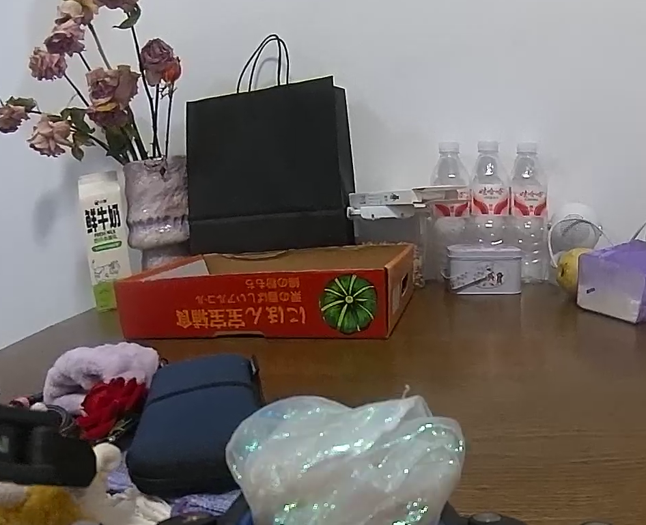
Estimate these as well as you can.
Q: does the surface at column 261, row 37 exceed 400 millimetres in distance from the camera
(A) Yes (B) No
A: (A) Yes
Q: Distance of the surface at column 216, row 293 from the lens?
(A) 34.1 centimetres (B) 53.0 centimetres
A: (B) 53.0 centimetres
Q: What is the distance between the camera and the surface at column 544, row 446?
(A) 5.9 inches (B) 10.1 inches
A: (B) 10.1 inches
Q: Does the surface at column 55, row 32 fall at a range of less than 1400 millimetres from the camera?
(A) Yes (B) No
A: (A) Yes
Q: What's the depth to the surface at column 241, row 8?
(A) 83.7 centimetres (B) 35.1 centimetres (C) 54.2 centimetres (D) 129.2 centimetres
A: (A) 83.7 centimetres
